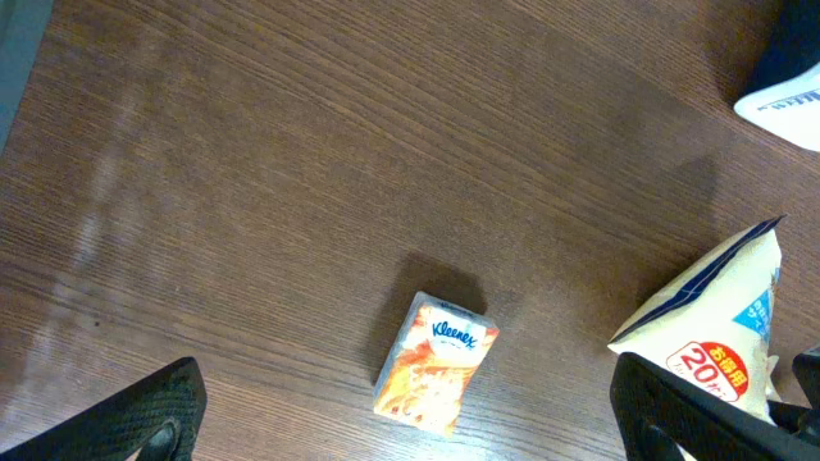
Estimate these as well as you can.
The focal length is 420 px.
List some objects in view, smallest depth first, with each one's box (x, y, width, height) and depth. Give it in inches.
white plastic snack bag: [609, 218, 173, 205]; 9.4 in
orange Kleenex tissue pack: [374, 292, 124, 145]; 9.4 in

